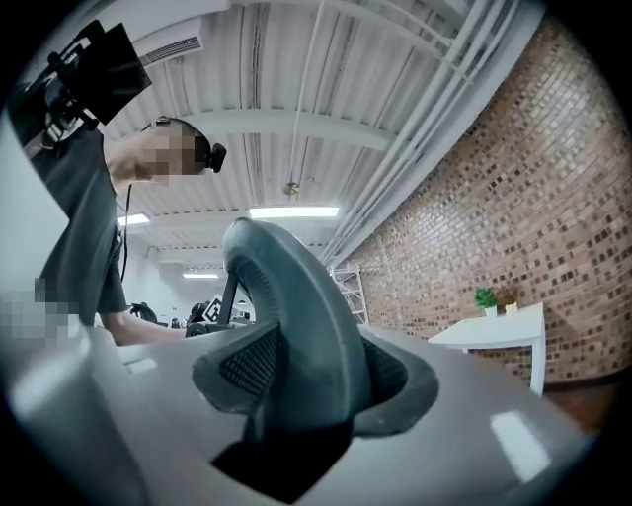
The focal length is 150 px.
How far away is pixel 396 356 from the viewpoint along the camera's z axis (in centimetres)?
5.1
